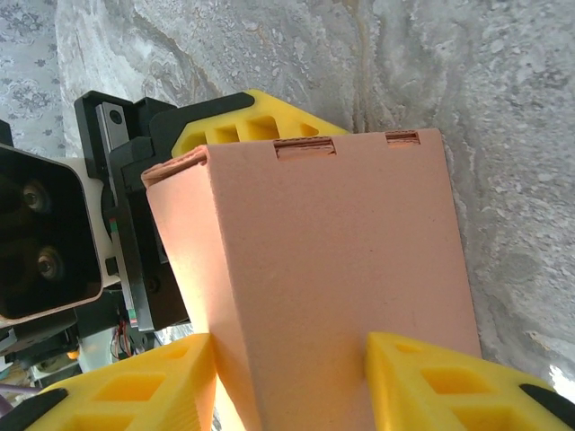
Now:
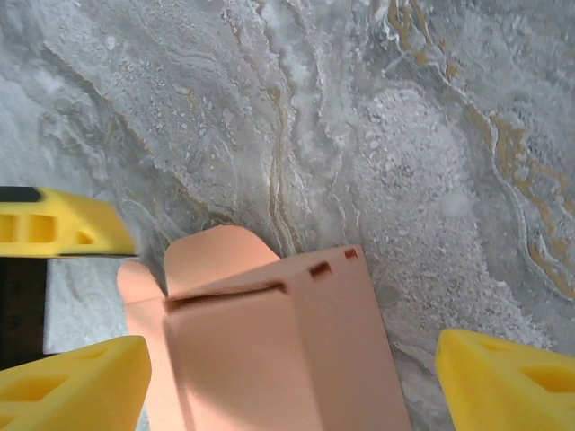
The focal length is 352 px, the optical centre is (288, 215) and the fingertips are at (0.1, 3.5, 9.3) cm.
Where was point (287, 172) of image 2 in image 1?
[374, 107]
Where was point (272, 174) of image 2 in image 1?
[356, 112]
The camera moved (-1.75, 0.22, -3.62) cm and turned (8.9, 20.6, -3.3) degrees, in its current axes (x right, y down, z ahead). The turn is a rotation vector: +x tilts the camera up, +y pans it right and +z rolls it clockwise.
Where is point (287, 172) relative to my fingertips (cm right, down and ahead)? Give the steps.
In image 1: (374, 107)
Lens distortion: small
Corrected for the turn = (374, 107) rotated by (-8.9, -20.6, 3.3) degrees = (249, 168)
Shift in x = 249 − 287 = -38 px
Pixels from centre = 249 − 288 = -39 px
Depth = (focal length × move right − pixels from centre × move ahead) ÷ shift = (352 × (-1.75) − (-39) × (-3.62)) ÷ (-38) = (-616 − 141.18) ÷ (-38) = -757.18 ÷ (-38) = 19.9 cm
Right of the camera = (x − centre x) × depth ÷ focal length = (287 − 288) × 19.9 ÷ 352 = -0.1 cm
Down from the camera = (y − centre y) × depth ÷ focal length = (172 − 215) × 19.9 ÷ 352 = -2.4 cm
From the fingertips = (right, down, depth) − fingertips = (-0.1, -2.4, 19.9) − (0.1, 3.5, 9.3) = (-0.2, -5.9, 10.6) cm
Is that point where the fingertips would close? no
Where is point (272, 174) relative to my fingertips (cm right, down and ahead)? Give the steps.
In image 1: (356, 112)
Lens distortion: small
Corrected for the turn = (356, 112) rotated by (-8.9, -20.6, 3.3) degrees = (232, 170)
Shift in x = 232 − 272 = -40 px
Pixels from centre = 232 − 288 = -56 px
Depth = (focal length × move right − pixels from centre × move ahead) ÷ shift = (352 × (-1.75) − (-56) × (-3.62)) ÷ (-40) = (-616 − 202.72) ÷ (-40) = -818.72 ÷ (-40) = 20.5 cm
Right of the camera = (x − centre x) × depth ÷ focal length = (272 − 288) × 20.5 ÷ 352 = -0.9 cm
Down from the camera = (y − centre y) × depth ÷ focal length = (174 − 215) × 20.5 ÷ 352 = -2.4 cm
From the fingertips = (right, down, depth) − fingertips = (-0.9, -2.4, 20.5) − (0.1, 3.5, 9.3) = (-1.0, -5.9, 11.2) cm
Is that point where the fingertips would close? no
